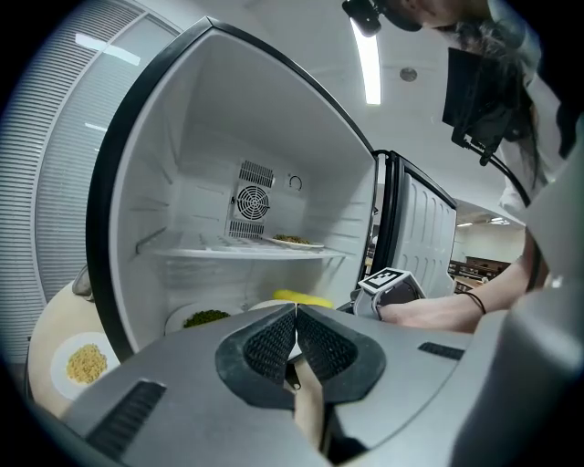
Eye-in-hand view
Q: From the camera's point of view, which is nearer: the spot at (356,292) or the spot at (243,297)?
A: spot at (356,292)
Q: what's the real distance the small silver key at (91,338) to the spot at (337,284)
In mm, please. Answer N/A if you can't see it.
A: N/A
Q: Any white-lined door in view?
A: yes
